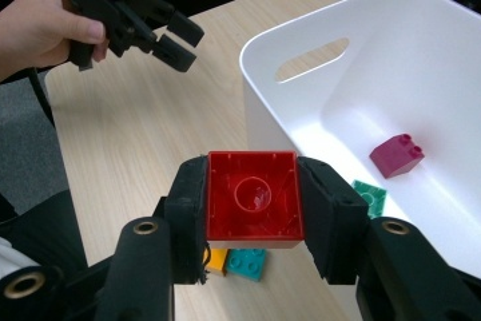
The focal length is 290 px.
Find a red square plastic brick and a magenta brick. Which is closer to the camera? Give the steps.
Red square plastic brick: pixel (253, 217), depth ≈ 9.6 cm
Magenta brick: pixel (397, 155), depth ≈ 29.2 cm
Comparison: 9.6 < 29.2
Closer to the camera: red square plastic brick
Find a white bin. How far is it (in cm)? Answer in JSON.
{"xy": [417, 80], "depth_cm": 27.7}
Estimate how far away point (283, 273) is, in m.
0.271
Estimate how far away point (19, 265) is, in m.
0.319
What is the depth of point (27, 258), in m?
0.341
